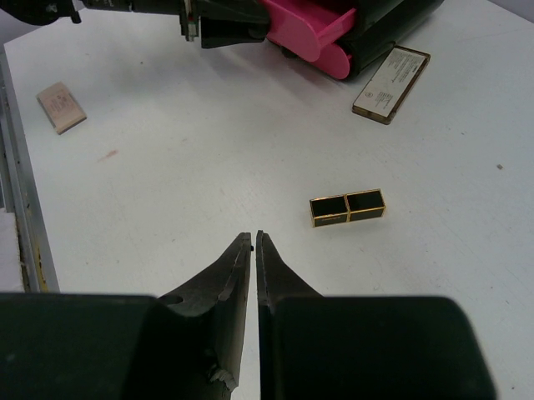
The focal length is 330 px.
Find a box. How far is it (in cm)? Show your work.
Position in the image: (390, 73)
Endpoints: (375, 73), (407, 93)
Size in pixels = √((407 - 375)² + (93 - 73)²) = 38 px
Actual size ≈ 5.0 cm
Distance = focal length × actual size / size in pixels = 330 × 5.0 / 38 = 43.4 cm
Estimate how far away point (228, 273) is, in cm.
9.5
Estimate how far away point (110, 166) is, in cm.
43.4
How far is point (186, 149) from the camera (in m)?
0.43
